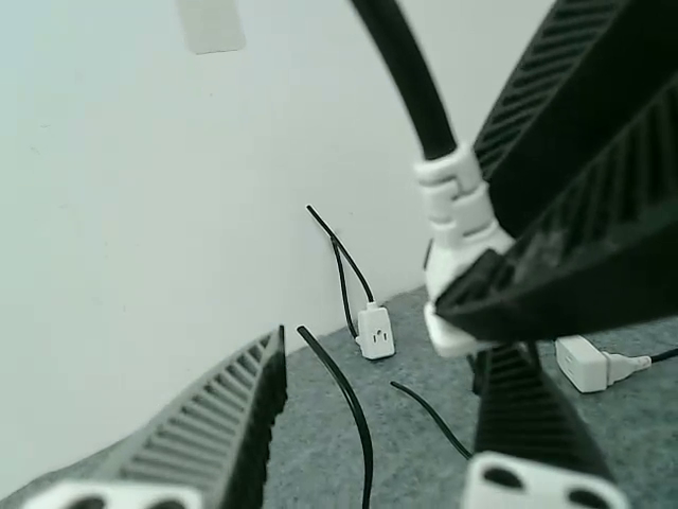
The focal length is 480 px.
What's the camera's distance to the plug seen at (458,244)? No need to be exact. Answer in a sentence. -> The camera depth at the plug seen at (458,244) is 9 cm.
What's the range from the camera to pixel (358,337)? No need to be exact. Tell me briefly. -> Measured from the camera, pixel (358,337) is 55 cm away.
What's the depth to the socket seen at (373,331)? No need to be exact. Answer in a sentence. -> From the viewpoint of this photo, the socket seen at (373,331) is 50 cm away.
